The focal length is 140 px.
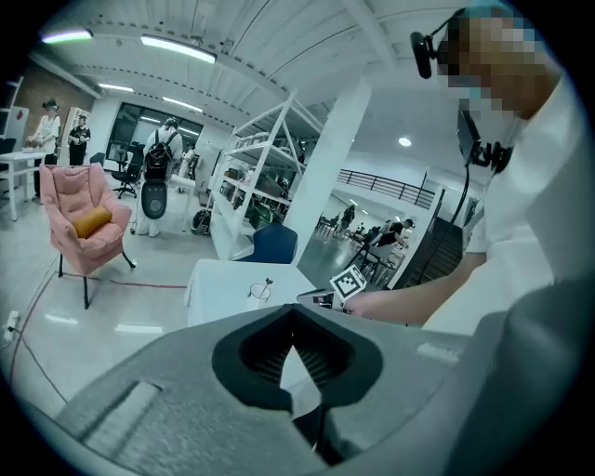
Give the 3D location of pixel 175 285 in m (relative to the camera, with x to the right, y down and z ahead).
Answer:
(-1.129, 0.475, 1.032)

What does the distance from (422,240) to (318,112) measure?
5.952 m

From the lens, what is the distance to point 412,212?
4.572m

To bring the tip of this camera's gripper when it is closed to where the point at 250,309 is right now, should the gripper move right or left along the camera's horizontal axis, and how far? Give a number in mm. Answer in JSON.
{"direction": "left", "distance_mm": 175}

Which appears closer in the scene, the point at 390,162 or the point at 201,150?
the point at 201,150

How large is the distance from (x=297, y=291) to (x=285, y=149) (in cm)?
121.7

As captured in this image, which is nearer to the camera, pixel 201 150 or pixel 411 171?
pixel 201 150

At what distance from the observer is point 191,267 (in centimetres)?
135.1

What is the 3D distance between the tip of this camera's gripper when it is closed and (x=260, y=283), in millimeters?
620

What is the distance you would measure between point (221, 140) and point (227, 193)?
3630 mm

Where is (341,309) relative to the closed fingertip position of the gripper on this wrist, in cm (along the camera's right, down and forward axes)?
(10.6, 13.1, 20.7)

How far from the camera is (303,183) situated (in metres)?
1.320

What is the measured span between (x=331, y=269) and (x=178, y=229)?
276.4 cm

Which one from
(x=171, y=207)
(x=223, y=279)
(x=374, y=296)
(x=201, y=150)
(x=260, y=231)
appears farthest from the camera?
(x=201, y=150)

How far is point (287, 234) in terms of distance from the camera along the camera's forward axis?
4.165 ft

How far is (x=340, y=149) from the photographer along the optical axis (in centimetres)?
121.8

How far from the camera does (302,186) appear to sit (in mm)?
1327

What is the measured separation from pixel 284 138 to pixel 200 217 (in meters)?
1.753

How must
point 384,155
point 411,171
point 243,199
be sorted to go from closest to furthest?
point 243,199 < point 411,171 < point 384,155

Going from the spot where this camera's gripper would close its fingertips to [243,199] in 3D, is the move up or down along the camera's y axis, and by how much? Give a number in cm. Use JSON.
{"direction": "up", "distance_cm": 54.5}

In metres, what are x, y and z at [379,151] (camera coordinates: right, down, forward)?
(3.989, -4.016, 5.509)

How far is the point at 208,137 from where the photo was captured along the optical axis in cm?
391.3

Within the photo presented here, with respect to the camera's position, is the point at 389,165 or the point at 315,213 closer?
the point at 315,213

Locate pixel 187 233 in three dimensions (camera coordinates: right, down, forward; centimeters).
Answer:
(-172.4, -2.3, 190.7)

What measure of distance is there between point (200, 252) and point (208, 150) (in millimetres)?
4383

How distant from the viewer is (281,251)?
1.204m

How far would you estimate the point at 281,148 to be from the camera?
117.4 centimetres
